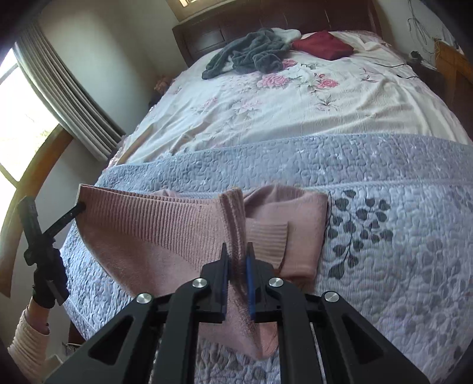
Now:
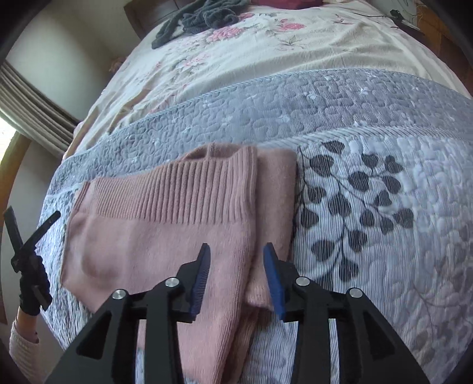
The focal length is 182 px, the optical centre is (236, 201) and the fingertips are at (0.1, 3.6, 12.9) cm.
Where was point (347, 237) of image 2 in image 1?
[353, 244]
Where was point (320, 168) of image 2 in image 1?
[341, 206]
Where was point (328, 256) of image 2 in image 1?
[342, 253]
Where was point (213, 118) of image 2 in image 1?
[272, 163]
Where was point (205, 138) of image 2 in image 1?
[266, 177]
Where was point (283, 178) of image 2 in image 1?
[319, 210]
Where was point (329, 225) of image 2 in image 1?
[343, 237]
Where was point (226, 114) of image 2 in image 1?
[282, 162]
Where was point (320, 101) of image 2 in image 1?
[345, 161]
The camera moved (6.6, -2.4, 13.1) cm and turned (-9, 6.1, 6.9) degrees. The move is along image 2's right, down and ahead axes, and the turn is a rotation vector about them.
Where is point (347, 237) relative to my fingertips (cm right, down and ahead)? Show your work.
In image 1: (353, 244)
Lens distortion: too large to triangulate
Depth ≈ 13.6 cm
Right of the camera ≈ 9.8 cm
Down from the camera ≈ 3.2 cm
Offset = (right, down, depth) - fingertips = (9.8, 3.2, 13.6) - (0.1, 3.6, 12.9) = (9.7, -0.4, 0.7) cm
Is that point where the fingertips would close? no
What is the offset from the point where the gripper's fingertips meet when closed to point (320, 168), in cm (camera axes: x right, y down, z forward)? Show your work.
In image 1: (341, 206)
Lens distortion: too large to triangulate
Depth ≈ 17.5 cm
Right of the camera ≈ 8.8 cm
Down from the camera ≈ -3.5 cm
Offset = (right, down, depth) - fingertips = (8.8, -3.5, 17.5) - (0.1, 3.6, 12.9) = (8.7, -7.1, 4.6) cm
Is that point where the fingertips would close? no
